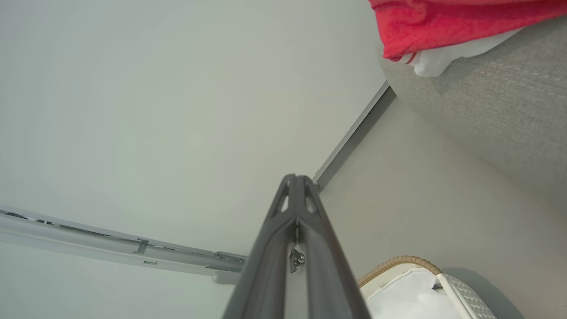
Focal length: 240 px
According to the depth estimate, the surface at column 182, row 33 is 50.6 cm from the camera.
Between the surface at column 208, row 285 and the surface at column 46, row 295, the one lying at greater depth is the surface at column 208, row 285.
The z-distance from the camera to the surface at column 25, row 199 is 63.3 cm.
